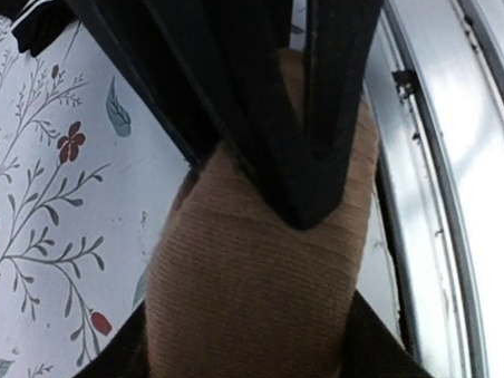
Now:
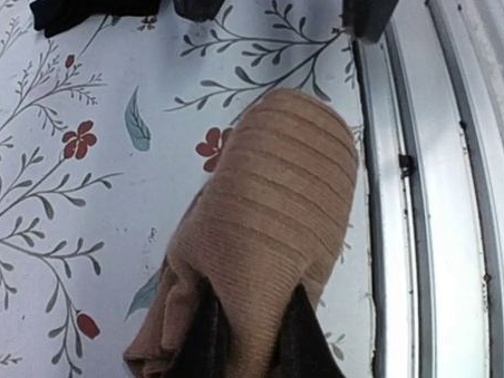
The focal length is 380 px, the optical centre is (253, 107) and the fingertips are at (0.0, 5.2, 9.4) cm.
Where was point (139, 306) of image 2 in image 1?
[142, 294]
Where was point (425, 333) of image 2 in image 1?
[465, 280]
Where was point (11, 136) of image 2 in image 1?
[17, 157]
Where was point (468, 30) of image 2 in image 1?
out of view
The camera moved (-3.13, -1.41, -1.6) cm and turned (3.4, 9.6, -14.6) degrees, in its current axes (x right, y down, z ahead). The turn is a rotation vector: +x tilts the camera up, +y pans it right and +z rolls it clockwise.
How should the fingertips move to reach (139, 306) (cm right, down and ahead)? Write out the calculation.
Same point in image 1: (142, 294)
Lens distortion: significant, but it mostly cancels in the depth
Without the rotation = (142, 294) rotated by (-3.4, -9.6, 14.6) degrees = (11, 292)
Shift in x = 11 - 139 = -128 px
Pixels from centre = 11 - 253 = -242 px
Depth = (focal length * move right - pixels from centre * move ahead) / shift = (380 * (-3.13) - (-242) * (-1.6)) / (-128) = (-1189.4 - 387.2) / (-128) = -1576.6 / (-128) = 12.3 cm
Right of the camera: about -4.2 cm
Down from the camera: about 7.3 cm
From the fingertips = (right, down, depth) - fingertips = (-4.2, 7.3, 12.3) - (0.0, 5.2, 9.4) = (-4.2, 2.1, 2.9) cm
Between the fingers? no
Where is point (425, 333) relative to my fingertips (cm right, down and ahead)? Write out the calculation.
Same point in image 1: (465, 280)
Lens distortion: too large to triangulate
Estimated depth: about 10.7 cm
Right of the camera: about 6.0 cm
Down from the camera: about 7.9 cm
From the fingertips = (right, down, depth) - fingertips = (6.0, 7.9, 10.7) - (0.0, 5.2, 9.4) = (6.0, 2.7, 1.3) cm
Between the fingers? no
